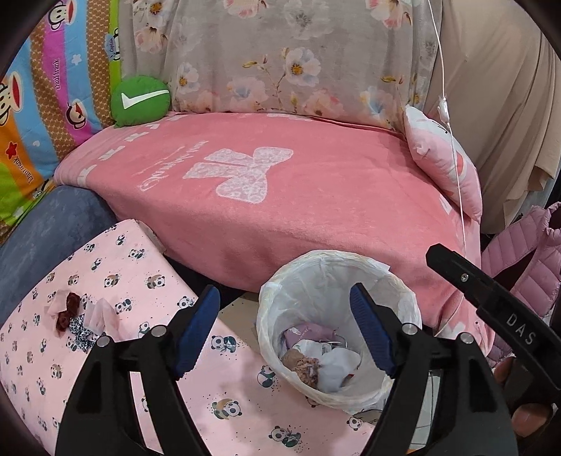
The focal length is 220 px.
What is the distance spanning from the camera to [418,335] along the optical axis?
6.8 cm

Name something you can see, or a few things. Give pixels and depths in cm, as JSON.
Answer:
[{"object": "pink blanket", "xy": [316, 196], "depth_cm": 42.9}, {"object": "lined bin", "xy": [337, 267], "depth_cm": 36.8}, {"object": "tan scrunchie", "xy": [305, 367], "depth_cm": 37.1}, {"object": "pale sock", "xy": [338, 365], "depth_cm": 37.0}]

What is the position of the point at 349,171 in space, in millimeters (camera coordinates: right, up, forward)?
(161, 147, 516)

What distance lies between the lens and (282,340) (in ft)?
1.394

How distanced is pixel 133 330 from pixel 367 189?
528mm

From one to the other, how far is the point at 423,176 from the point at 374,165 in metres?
0.175

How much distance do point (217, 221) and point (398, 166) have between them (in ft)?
1.720

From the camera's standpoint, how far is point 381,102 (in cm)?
70.2

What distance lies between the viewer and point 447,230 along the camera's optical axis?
394mm

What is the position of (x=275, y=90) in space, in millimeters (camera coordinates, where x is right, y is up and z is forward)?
(-43, 589, 777)

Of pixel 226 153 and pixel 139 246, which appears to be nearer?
pixel 139 246

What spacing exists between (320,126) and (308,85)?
194mm

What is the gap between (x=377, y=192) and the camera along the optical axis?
0.459 metres

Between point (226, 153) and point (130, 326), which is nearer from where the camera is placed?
point (130, 326)

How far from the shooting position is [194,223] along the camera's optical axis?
411 millimetres

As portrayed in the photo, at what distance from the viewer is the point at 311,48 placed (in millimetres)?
602

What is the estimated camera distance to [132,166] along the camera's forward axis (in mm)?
487

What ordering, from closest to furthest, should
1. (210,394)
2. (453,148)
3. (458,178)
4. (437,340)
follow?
1. (437,340)
2. (210,394)
3. (453,148)
4. (458,178)
